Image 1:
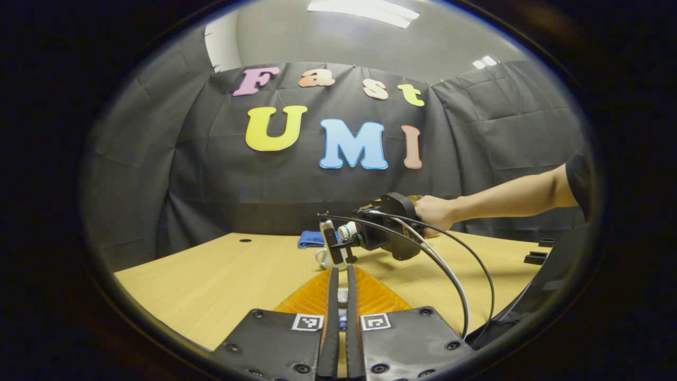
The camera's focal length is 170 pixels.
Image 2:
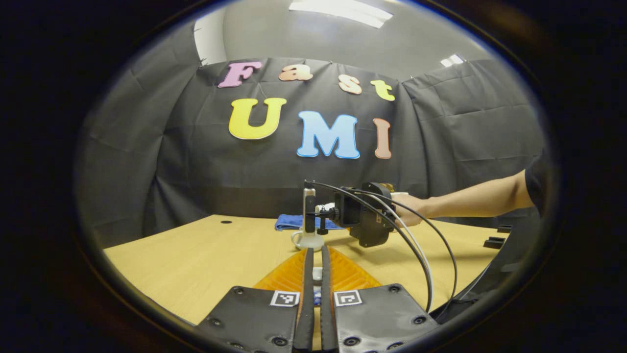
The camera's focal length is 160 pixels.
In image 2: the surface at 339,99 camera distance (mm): 945
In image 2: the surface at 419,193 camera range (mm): 909
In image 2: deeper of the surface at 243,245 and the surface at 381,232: surface at 243,245
